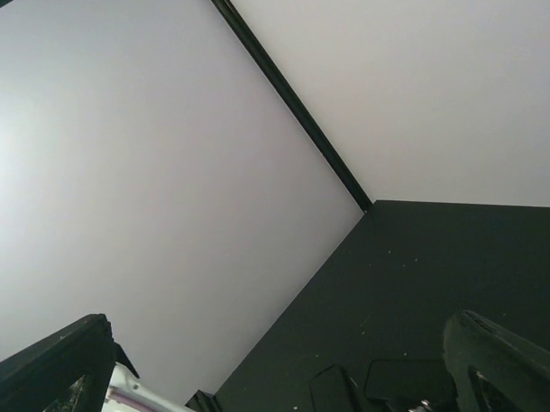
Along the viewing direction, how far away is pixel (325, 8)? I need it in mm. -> 716 millimeters
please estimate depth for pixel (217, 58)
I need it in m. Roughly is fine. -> 0.89 meters
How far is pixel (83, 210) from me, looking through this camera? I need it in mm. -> 765 millimeters
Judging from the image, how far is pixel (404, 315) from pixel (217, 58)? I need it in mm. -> 743 millimeters
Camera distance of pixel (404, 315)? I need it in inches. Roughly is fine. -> 28 inches
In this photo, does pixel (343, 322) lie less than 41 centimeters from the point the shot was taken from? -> no
